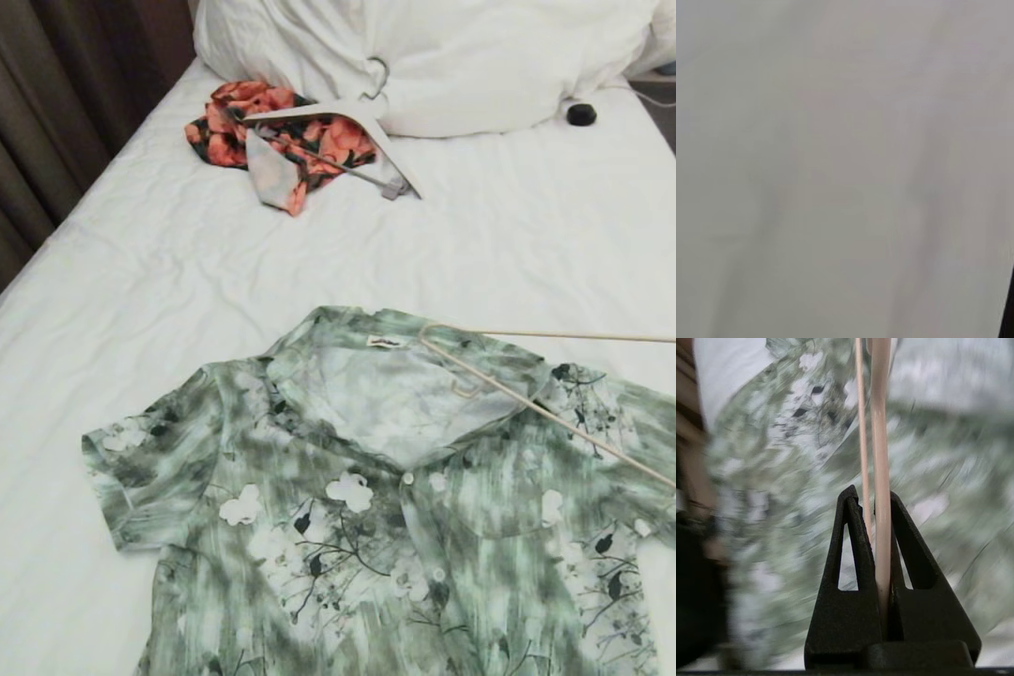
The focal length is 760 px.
Please determine how far apart the point at (x=801, y=51) and the point at (x=919, y=81) are. Answer in millimetres. Return JSON.
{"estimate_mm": 51}
Range to the point at (x=916, y=313)? Answer in millimetres. Return JSON.
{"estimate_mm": 276}
Where along the depth axis is the point at (x=713, y=73), counting from the camera? Answer in millimetres. Return JSON.
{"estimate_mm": 327}
Let me know the depth of the point at (x=728, y=166). Answer in millimetres. Return JSON.
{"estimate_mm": 312}
Tell me the distance from the viewpoint to the point at (x=919, y=81). Answer in millimetres. Return JSON.
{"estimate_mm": 305}
I want to know how far the point at (x=814, y=228) is from the camera. Answer in millimetres. Return JSON.
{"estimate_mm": 296}
